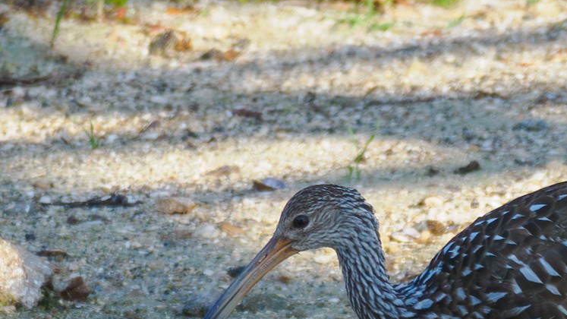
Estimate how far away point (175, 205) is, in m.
19.594
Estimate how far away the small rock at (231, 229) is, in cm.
1904.7
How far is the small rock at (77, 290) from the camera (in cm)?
1750.0
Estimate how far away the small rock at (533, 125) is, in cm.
2191.4
